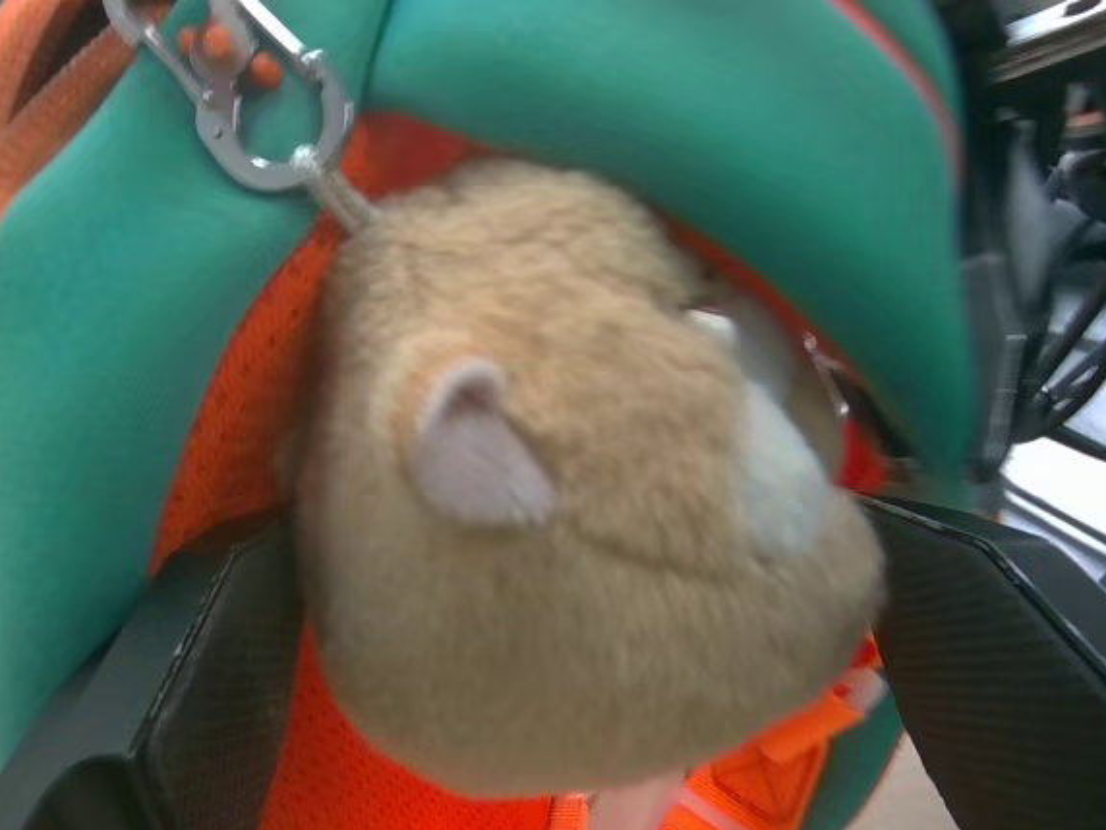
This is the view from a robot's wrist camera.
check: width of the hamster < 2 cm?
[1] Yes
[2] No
2
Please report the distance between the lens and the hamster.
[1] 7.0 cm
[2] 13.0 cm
1
